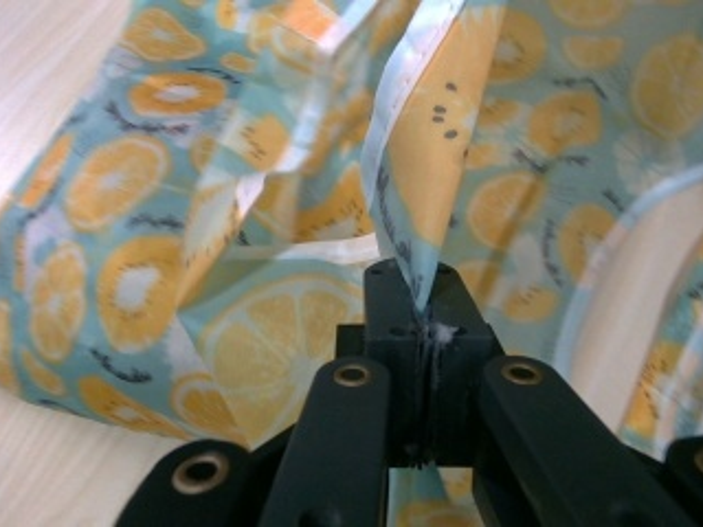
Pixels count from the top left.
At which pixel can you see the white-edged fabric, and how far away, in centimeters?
(420, 165), 9.6 cm

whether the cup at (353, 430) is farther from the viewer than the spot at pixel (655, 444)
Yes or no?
No cup visible.

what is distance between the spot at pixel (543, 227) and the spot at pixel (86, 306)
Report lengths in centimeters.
23.8

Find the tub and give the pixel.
No tub visible.

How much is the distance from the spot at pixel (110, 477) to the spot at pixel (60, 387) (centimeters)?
5.6

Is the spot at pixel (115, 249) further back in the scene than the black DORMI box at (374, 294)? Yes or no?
Black DORMI box not found.

